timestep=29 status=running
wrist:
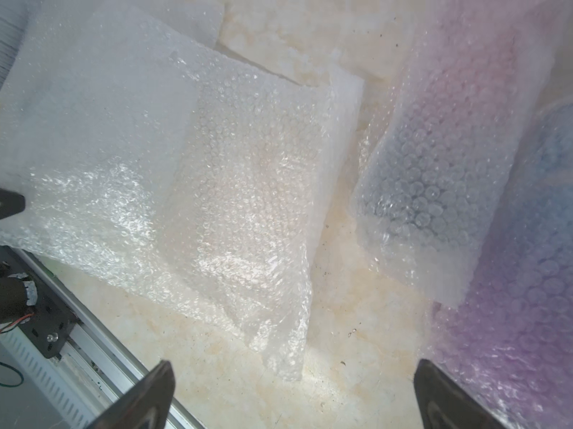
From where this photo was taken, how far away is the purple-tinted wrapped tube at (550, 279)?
I'd say 14.6 cm.
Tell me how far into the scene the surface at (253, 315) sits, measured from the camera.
Roughly 29.3 cm.
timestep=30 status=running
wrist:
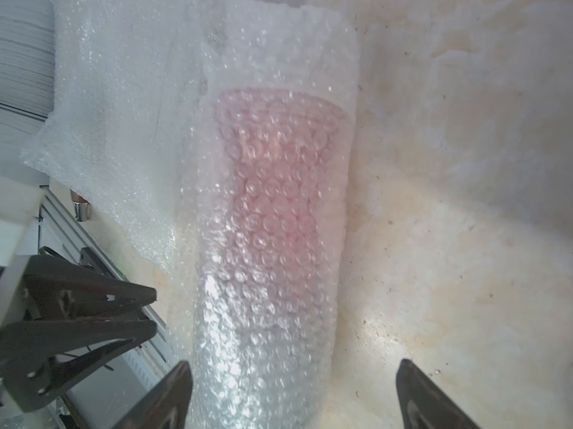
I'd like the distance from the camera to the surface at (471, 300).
About 16.4 cm from the camera.
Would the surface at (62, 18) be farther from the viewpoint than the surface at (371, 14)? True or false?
true
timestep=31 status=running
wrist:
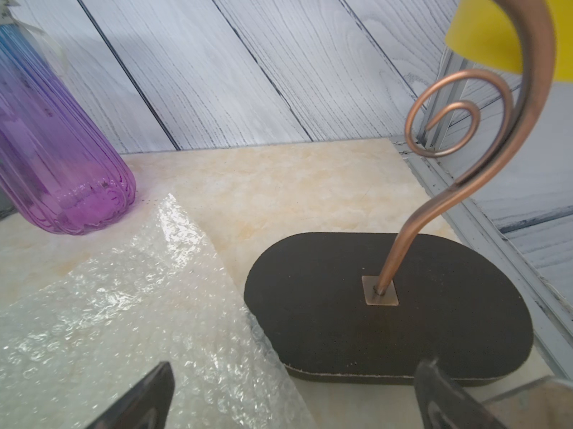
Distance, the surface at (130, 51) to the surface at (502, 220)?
Close to 52.7 cm.
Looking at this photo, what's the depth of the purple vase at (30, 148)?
Maybe 22.4 cm.
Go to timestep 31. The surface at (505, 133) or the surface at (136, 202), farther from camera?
Probably the surface at (136, 202).
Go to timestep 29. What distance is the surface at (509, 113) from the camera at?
16.0 cm or so.
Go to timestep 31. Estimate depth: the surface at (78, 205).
Looks like 25.4 cm.
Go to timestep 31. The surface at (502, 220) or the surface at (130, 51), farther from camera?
Farther: the surface at (130, 51)
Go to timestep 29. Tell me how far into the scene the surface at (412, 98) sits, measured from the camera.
About 18.7 cm.
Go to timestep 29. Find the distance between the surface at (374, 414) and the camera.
24.7 cm from the camera.
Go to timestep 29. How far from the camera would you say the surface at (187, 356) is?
The camera is 31.1 cm from the surface at (187, 356).
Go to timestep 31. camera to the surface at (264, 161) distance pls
The depth is 34.5 cm.
